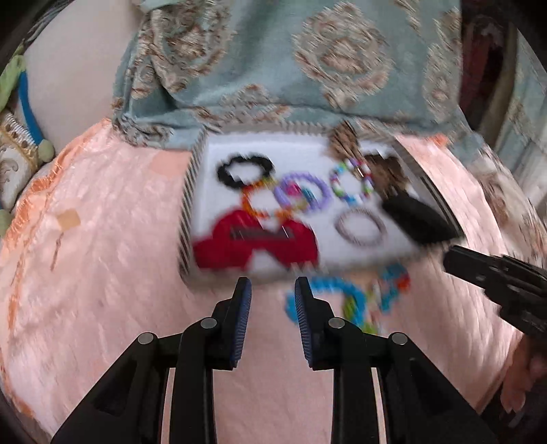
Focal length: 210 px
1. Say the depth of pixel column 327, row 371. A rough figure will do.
around 133 millimeters
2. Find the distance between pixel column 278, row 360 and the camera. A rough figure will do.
around 138 millimeters
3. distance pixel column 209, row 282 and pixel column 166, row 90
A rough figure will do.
around 371 millimeters
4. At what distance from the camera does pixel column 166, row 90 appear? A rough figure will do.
around 296 millimeters
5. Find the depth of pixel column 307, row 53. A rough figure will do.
around 288 millimeters
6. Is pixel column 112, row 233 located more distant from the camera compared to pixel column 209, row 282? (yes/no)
yes
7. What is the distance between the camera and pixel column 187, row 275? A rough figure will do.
around 139 millimeters
